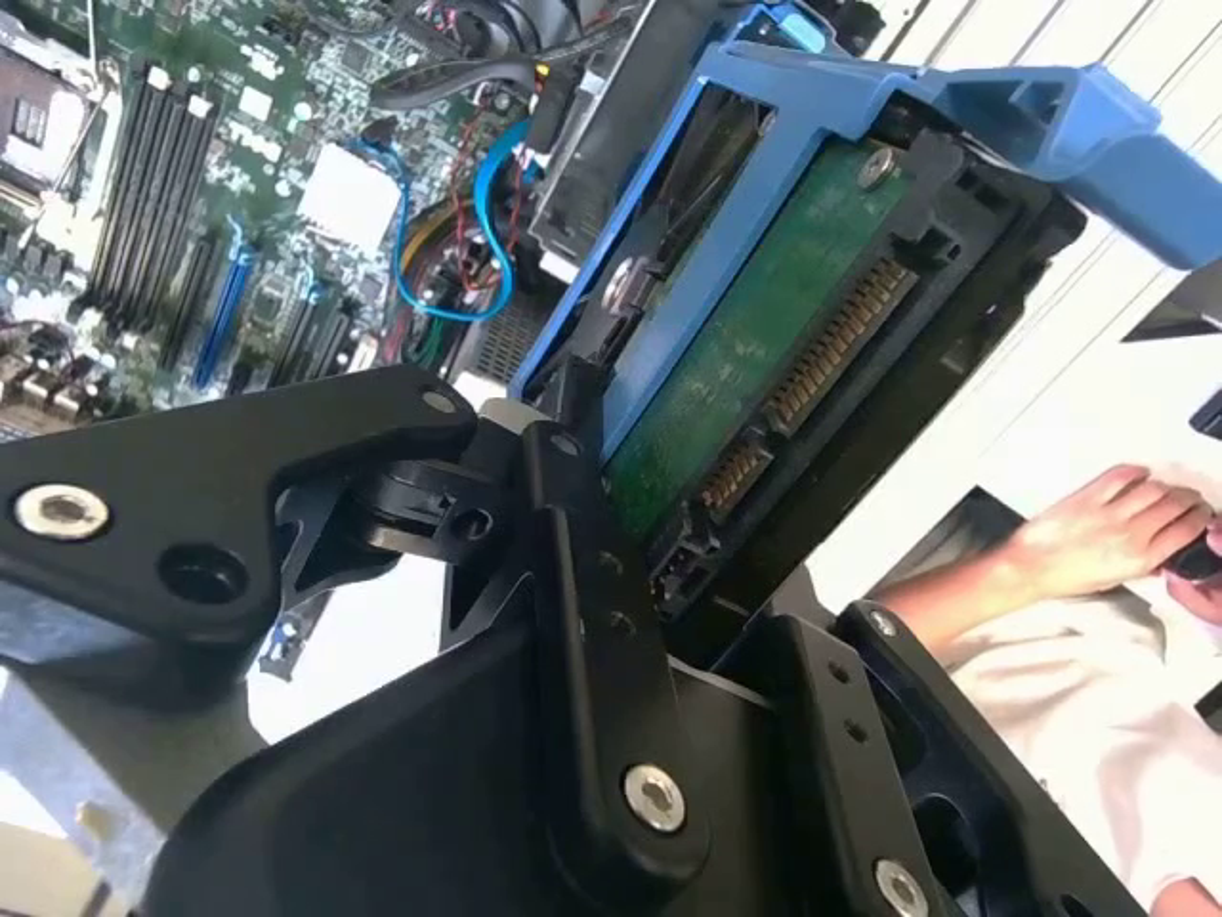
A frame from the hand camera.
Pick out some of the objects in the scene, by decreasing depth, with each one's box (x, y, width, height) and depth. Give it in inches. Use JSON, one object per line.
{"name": "green computer motherboard", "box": [0, 0, 521, 436], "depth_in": 16.1}
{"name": "blue cable", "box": [391, 120, 138, 203], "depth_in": 12.1}

